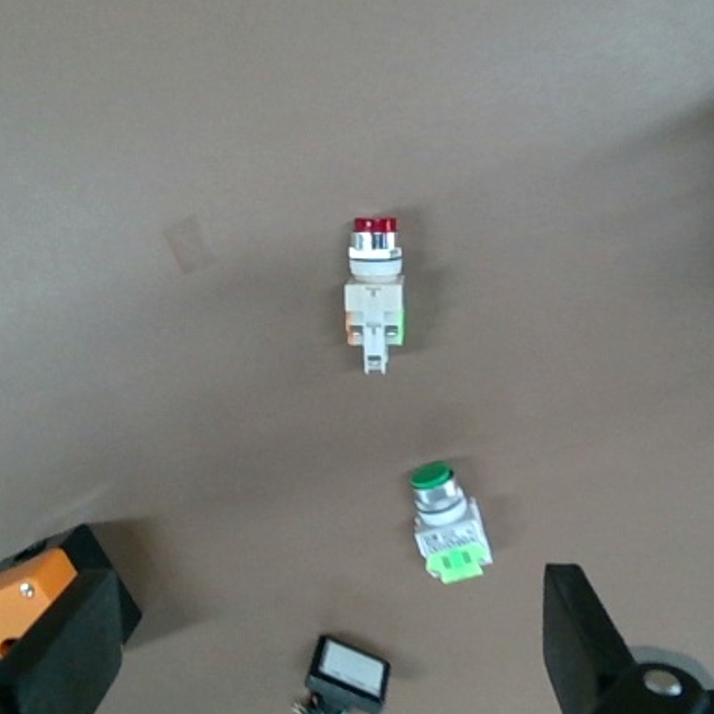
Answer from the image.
Q: right shift needed to reach the orange box seen at (4, 616)? Write 1 for yes and 0 for no.
A: 0
Q: Robot self-check: advance 0.1m in gripper direction; still short of the orange box seen at (4, 616)? Write 1 for yes and 0 for no.
A: 1
Q: State the distance between the gripper fingertips and the small black switch seen at (344, 679). Roughly is fine. Reply in plain English.
A: 0.32m.
Q: Up or down in my own frame, to aim at the orange box seen at (4, 616)? Reply in plain English.
A: Direction: down.
